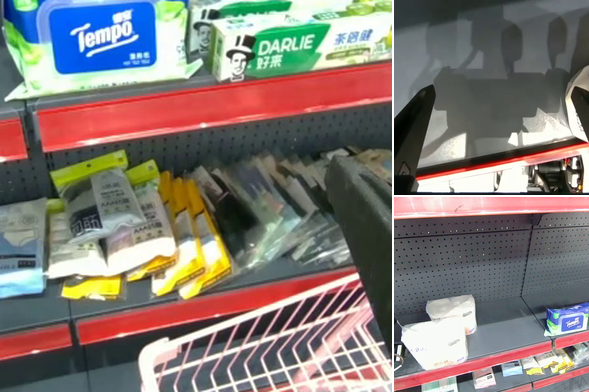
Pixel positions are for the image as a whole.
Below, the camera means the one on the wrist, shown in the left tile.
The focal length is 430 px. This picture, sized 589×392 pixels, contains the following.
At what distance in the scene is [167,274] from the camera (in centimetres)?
74.0

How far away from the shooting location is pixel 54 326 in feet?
2.276

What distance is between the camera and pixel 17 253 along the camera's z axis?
718 millimetres

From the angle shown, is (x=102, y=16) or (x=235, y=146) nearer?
(x=102, y=16)

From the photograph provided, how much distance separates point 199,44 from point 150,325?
18.75 inches

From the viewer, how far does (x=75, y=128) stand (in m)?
0.403

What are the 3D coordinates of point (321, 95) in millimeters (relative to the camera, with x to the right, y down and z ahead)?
(127, -105, 477)

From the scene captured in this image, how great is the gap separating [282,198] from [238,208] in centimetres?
8.7

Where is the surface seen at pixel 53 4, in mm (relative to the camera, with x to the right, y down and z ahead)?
(-125, -168, 361)

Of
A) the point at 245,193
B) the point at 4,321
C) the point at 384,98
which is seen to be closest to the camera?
the point at 384,98

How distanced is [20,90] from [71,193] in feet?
1.340

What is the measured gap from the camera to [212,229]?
793 millimetres

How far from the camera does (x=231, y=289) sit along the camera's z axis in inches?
29.85

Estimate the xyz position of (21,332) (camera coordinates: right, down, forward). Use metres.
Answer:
(-0.286, 0.225, 0.682)

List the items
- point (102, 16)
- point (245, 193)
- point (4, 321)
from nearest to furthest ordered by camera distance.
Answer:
point (102, 16) < point (4, 321) < point (245, 193)

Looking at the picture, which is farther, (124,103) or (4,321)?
(4,321)

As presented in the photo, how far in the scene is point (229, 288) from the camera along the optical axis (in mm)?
761

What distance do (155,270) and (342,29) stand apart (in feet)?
1.520

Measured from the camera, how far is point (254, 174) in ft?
2.983

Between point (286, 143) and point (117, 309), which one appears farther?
point (286, 143)

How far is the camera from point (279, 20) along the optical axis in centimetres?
43.5

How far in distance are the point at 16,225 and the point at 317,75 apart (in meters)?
0.563

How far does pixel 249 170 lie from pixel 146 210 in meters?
0.254
